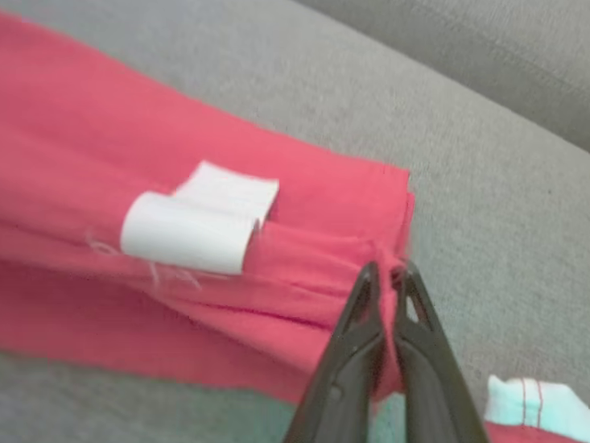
From where the picture was taken, the grey back cushion at column 446, row 9 is about 333 mm away.
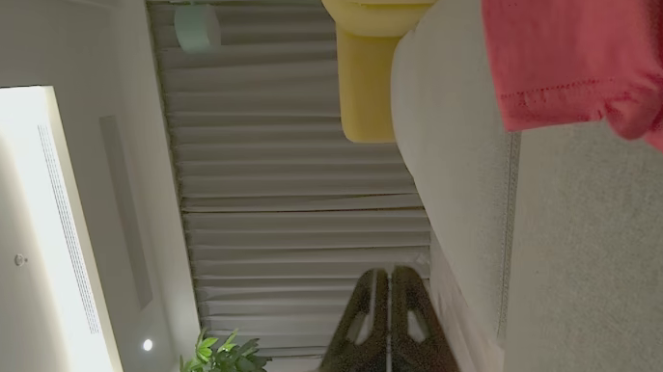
From where the picture was taken, the spot at column 111, row 119 is about 3675 mm away.
